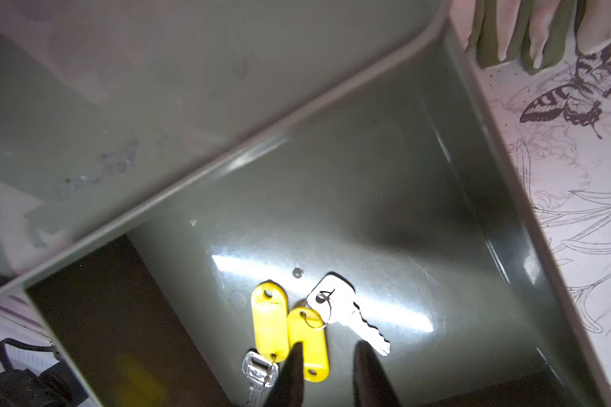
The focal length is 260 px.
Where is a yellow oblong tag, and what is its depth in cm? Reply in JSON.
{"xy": [305, 324], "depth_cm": 14.9}
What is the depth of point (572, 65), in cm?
22.1
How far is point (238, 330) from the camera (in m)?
0.16
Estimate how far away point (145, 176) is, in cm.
8.6
